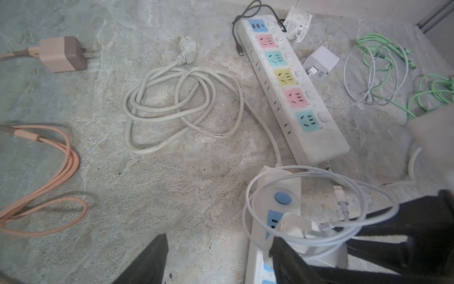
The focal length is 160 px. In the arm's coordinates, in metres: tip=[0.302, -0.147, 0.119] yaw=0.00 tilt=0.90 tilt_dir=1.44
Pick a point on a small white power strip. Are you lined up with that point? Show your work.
Small white power strip: pixel (312, 134)
Where the gripper would land, going straight down: (203, 235)
Gap right in the picture ≈ 0.160 m
Gap up in the picture ≈ 0.126 m
Picture right, in the arm's axes = (cos(yaw), sin(yaw)) = (cos(0.00), sin(0.00)) = (1.000, 0.000)
Picture up, in the arm's axes = (-sin(yaw), cos(yaw)) = (0.000, 1.000)
Move = gap right · picture right + gap up · picture up = 0.160 · (1.000, 0.000) + 0.126 · (0.000, 1.000) = (0.160, 0.126) m
Goal = tip + move = (0.302, -0.147) + (0.160, 0.126) = (0.462, -0.021) m
Distance to move = √(0.160² + 0.126²) = 0.204 m
Lined up (within 0.02 m)? 0.204 ≥ 0.02, so no
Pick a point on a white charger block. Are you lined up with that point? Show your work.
White charger block: pixel (322, 59)
Where the gripper would land, going straight down: (203, 235)
Gap right in the picture ≈ 0.225 m
Gap up in the picture ≈ 0.290 m
Picture right, in the arm's axes = (cos(yaw), sin(yaw)) = (cos(0.00), sin(0.00)) = (1.000, 0.000)
Picture up, in the arm's axes = (-sin(yaw), cos(yaw)) = (0.000, 1.000)
Move = gap right · picture right + gap up · picture up = 0.225 · (1.000, 0.000) + 0.290 · (0.000, 1.000) = (0.225, 0.290) m
Goal = tip + move = (0.302, -0.147) + (0.225, 0.290) = (0.527, 0.143) m
Distance to move = √(0.225² + 0.290²) = 0.367 m
Lined up (within 0.02 m)? 0.367 ≥ 0.02, so no
